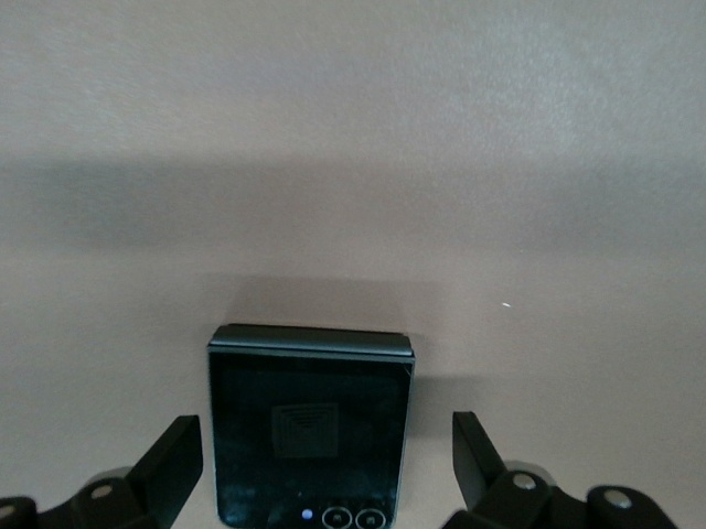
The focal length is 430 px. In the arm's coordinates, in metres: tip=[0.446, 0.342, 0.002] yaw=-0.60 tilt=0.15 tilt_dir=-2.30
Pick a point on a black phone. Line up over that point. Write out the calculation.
Black phone: at (310, 423)
Spot straight below the gripper: (327, 421)
Offset right in the image ≈ -0.004 m
Offset up in the image ≈ 0.008 m
Image right, in the arm's axes = (cos(yaw), sin(yaw)) = (cos(-0.60), sin(-0.60)) = (0.825, -0.565)
Image up, in the arm's axes = (-sin(yaw), cos(yaw)) = (0.565, 0.825)
Move = offset right · image right + offset up · image up = -0.004 · (0.825, -0.565) + 0.008 · (0.565, 0.825) = (0.001, 0.009) m
Goal = tip + move = (0.446, 0.342) + (0.001, 0.009) = (0.447, 0.351) m
Distance to move = √(0.001² + 0.009²) = 0.009 m
Lined up before the move (within 0.02 m)? 0.009 < 0.02, so yes
